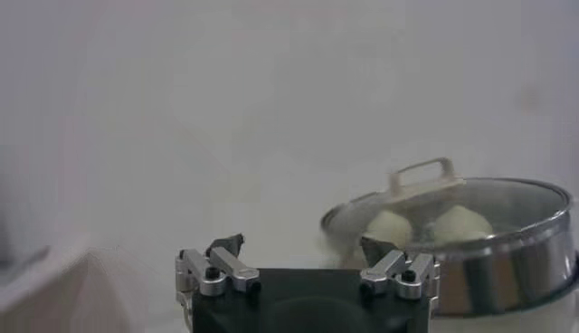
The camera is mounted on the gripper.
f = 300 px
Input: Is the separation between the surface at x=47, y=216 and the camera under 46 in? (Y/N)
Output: Y.
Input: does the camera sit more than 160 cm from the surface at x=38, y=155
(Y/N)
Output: N.
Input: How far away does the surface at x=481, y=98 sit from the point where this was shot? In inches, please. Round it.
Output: About 28 in from the camera.
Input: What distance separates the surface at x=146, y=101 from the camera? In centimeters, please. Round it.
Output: Maybe 67 cm.
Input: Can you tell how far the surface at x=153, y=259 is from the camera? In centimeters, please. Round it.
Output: Estimated at 69 cm.
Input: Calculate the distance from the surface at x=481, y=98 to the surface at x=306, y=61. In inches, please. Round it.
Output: Close to 17 in.
